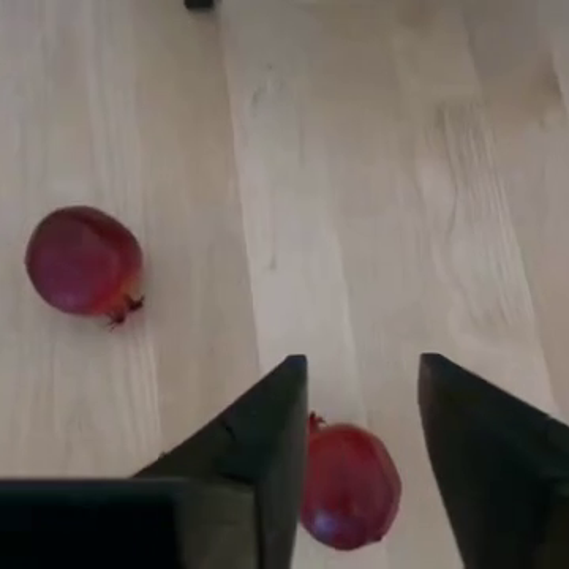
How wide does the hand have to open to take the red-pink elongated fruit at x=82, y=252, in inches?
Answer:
1.8 inches.
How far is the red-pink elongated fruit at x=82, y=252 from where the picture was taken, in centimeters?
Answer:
20.5 centimeters.
